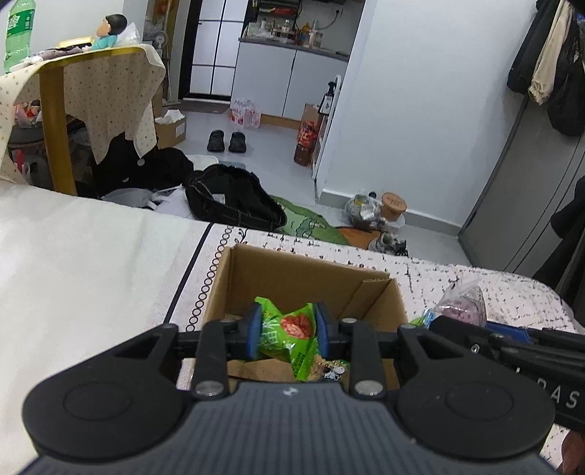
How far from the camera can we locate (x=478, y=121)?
103.3 centimetres

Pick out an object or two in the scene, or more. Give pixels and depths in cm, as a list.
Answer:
- green snack packet (293, 331): 13.8 cm
- open cardboard box (304, 278): 24.1 cm

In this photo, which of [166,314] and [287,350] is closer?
[287,350]

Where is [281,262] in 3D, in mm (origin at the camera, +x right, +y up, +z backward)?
(-6, -16, -232)

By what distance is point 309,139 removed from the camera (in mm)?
1582

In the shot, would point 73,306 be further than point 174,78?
No

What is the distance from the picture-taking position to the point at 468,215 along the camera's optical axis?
1.385 metres

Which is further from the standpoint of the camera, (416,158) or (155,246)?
(416,158)

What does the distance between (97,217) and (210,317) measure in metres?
0.315

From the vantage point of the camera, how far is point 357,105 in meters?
1.128

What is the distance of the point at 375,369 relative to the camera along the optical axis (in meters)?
0.067

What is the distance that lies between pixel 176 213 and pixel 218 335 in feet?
2.927

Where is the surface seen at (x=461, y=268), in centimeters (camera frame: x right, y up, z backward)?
(31.6, -4.6, -42.7)

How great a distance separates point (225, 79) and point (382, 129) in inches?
81.59

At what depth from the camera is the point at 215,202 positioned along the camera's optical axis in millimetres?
855

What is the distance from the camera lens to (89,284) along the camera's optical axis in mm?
266

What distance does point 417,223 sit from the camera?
1437 millimetres

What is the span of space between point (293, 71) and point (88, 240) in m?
2.226
